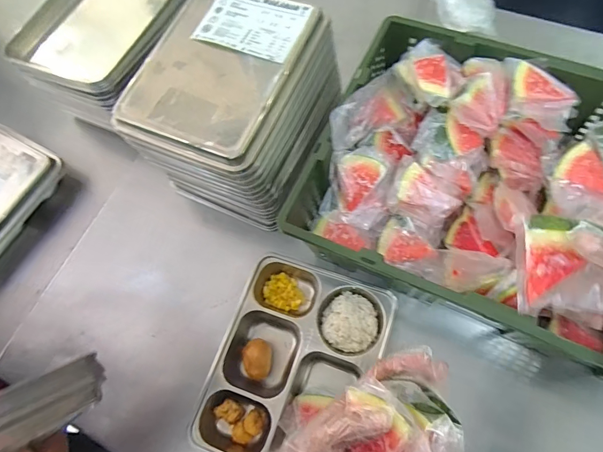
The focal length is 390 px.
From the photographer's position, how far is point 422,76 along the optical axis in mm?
528

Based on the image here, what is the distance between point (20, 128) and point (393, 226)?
0.757 metres

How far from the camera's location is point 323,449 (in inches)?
12.82

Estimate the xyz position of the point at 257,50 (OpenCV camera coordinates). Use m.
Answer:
(-0.059, -0.241, 0.540)

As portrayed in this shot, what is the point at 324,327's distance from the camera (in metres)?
0.569

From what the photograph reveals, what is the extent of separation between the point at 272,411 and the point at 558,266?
39.6 centimetres

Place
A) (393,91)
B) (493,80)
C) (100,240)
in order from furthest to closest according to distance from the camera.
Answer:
(100,240), (393,91), (493,80)

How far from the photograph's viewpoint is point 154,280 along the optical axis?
692mm

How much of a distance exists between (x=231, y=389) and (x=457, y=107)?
1.632 feet

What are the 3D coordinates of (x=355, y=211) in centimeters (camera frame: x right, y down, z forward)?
(7.6, -2.1, 54.5)

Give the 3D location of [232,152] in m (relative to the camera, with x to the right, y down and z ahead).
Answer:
(-0.085, -0.092, 0.495)

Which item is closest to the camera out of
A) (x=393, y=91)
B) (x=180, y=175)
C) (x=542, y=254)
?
(x=542, y=254)

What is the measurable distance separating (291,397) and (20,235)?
1.927 ft

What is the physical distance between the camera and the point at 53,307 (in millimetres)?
676

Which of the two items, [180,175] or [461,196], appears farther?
[180,175]

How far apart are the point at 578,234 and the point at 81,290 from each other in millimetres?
723

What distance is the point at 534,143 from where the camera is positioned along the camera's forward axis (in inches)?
21.31

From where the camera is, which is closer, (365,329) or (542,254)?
(542,254)

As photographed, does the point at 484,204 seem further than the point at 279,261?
No

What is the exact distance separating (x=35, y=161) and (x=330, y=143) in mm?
569

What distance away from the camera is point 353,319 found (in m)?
0.555

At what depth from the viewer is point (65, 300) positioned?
0.684 metres

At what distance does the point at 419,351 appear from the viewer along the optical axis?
0.363 m
